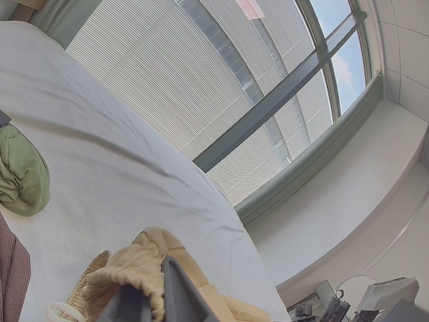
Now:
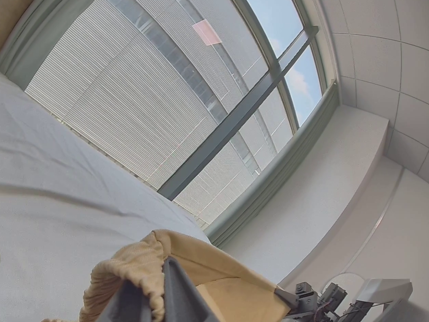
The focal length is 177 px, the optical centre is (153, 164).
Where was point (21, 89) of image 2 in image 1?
[63, 48]
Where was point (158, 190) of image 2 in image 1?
[192, 161]
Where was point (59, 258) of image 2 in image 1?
[110, 204]
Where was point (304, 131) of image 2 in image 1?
[343, 122]
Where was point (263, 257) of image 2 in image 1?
[287, 243]
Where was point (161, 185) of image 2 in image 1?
[196, 156]
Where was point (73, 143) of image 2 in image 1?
[115, 101]
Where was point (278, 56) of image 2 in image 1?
[326, 37]
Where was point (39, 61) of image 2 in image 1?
[82, 19]
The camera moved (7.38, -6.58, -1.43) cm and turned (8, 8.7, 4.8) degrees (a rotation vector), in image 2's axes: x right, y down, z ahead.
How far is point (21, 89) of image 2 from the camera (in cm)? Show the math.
Match in image 1: (63, 48)
Lens distortion: too large to triangulate
Depth by eye ≈ 83.7 cm
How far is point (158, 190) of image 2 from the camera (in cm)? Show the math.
Match in image 1: (192, 161)
Lens distortion: small
With the camera's turn undone = (192, 161) rotated by (-8, -8.7, -4.8) degrees = (165, 184)
Shift in x = 165 − 158 = 7 px, too small to triangulate
Depth by eye ≈ 162.2 cm
